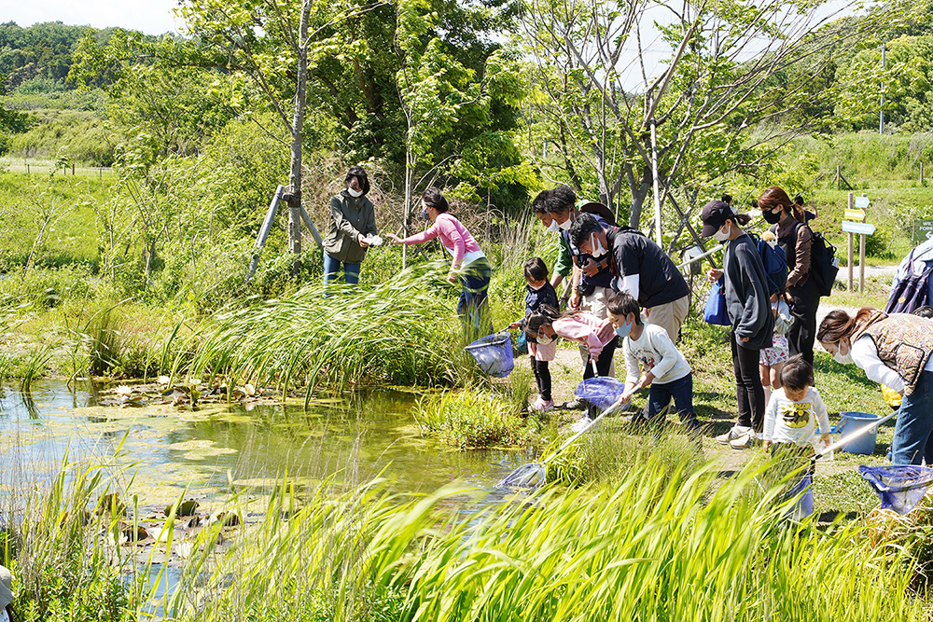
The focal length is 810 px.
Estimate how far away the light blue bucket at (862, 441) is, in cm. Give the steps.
Edges: (860, 412), (860, 454)
Real span ~ 26.3 cm
Apparent span = 454 - 412 = 42 px
Distance = focal length * real span / apparent span = 810 * 26.3 / 42 = 507.2 cm
